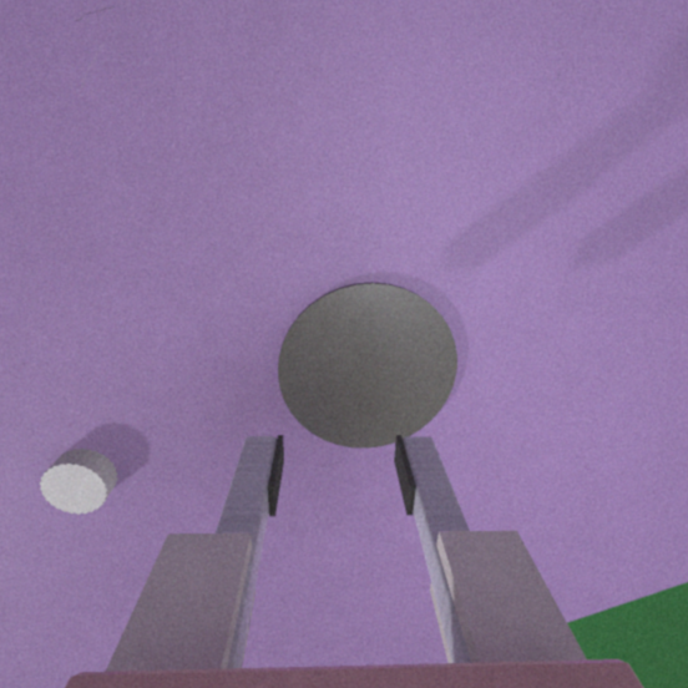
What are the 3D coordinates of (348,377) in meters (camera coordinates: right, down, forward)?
(0.002, 0.018, 0.221)

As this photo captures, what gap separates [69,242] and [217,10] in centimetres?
12.0

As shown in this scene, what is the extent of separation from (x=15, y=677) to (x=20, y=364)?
0.258 meters

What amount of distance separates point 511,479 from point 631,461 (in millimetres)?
80

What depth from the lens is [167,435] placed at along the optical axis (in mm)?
230

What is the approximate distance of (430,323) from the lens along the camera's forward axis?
213mm

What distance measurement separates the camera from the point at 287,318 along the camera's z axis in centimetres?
21.1

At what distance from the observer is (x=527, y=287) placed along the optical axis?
21.5 centimetres

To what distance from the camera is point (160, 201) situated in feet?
0.608

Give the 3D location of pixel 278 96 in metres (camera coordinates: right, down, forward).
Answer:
(-0.028, -0.107, 0.174)

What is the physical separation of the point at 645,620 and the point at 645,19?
250.0 centimetres

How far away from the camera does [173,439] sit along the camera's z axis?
0.232 meters

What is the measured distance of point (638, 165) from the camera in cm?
19.6

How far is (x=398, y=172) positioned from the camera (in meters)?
0.189

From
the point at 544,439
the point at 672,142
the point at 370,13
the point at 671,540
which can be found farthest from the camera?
the point at 671,540

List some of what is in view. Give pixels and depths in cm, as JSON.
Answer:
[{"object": "cap", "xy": [79, 481], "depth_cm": 22.1}, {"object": "coaster", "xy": [367, 364], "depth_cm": 21.9}]

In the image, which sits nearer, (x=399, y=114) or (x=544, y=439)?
(x=399, y=114)

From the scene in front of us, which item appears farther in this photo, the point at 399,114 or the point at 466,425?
the point at 466,425
